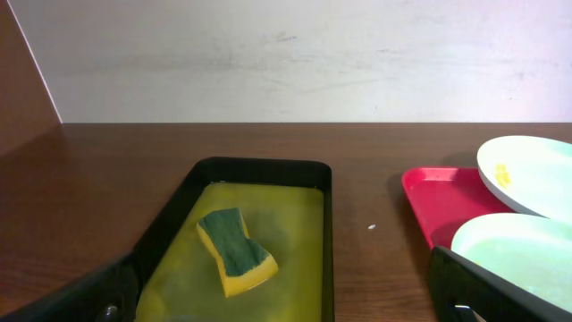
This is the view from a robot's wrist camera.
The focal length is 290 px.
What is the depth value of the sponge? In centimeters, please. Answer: 28.1
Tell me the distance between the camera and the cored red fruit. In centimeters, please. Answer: no cored red fruit visible
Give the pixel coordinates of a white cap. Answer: no white cap in this image
